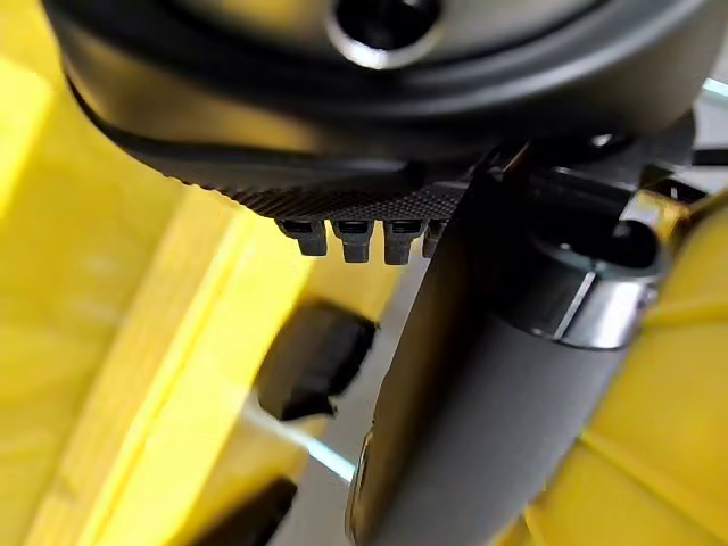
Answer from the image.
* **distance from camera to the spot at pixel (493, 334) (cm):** 6.3
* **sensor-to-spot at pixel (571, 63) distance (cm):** 4.3
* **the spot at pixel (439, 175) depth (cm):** 6.5
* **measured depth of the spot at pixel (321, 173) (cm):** 6.4
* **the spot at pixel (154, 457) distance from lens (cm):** 27.7
